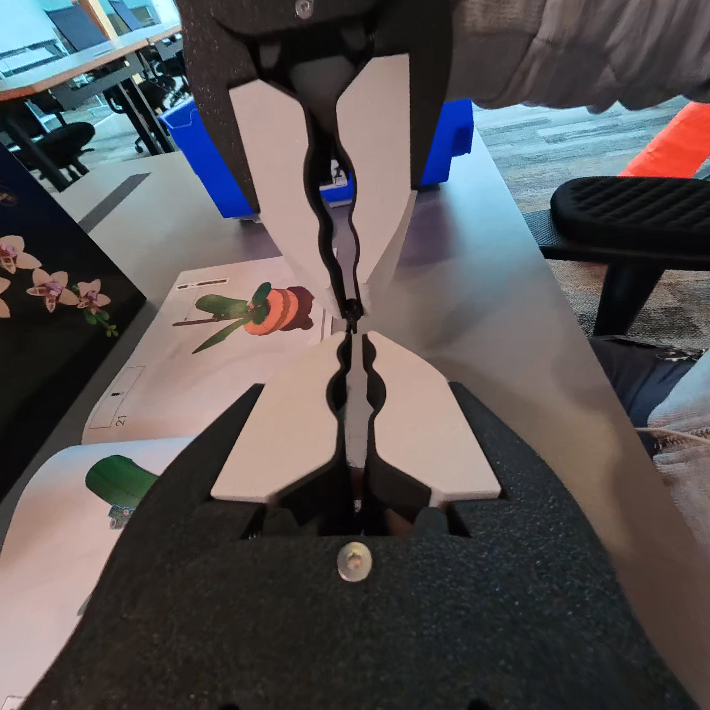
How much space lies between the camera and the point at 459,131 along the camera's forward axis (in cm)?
29.0

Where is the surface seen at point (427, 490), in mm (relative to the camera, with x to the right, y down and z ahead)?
(16, 29, 64)

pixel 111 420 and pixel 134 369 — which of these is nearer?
pixel 111 420

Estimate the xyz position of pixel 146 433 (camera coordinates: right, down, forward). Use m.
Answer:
(-0.144, 0.055, 0.206)

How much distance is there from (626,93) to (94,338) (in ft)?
1.42

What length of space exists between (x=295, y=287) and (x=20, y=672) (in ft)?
0.89

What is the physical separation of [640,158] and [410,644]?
5.038ft

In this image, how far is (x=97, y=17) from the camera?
2.95m

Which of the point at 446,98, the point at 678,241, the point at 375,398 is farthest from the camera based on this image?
the point at 678,241

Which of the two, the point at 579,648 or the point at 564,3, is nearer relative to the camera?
the point at 579,648

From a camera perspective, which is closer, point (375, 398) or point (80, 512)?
point (375, 398)

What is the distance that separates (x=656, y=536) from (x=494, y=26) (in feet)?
0.85

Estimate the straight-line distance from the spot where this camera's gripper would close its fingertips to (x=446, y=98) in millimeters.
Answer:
173

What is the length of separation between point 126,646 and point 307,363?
7.5 centimetres

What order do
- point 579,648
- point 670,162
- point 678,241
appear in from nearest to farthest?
point 579,648 → point 678,241 → point 670,162

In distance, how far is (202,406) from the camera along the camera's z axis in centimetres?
21.3

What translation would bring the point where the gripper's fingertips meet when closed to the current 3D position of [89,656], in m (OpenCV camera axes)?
(-0.039, 0.053, -0.101)

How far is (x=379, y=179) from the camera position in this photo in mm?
114

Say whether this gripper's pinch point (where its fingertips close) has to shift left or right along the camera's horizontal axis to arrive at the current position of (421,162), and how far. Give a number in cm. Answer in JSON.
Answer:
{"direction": "right", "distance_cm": 2.4}

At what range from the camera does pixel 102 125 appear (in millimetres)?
3970

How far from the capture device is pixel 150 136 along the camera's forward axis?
2.51 metres

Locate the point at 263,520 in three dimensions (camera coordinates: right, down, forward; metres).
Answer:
(-0.019, 0.034, 0.061)

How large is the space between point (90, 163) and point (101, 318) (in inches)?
171.03

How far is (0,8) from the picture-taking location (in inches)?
128.84

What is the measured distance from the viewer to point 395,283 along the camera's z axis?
261mm

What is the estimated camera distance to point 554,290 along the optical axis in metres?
0.23

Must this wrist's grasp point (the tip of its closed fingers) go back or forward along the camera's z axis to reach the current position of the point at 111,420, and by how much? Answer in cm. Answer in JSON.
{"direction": "forward", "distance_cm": 7.3}
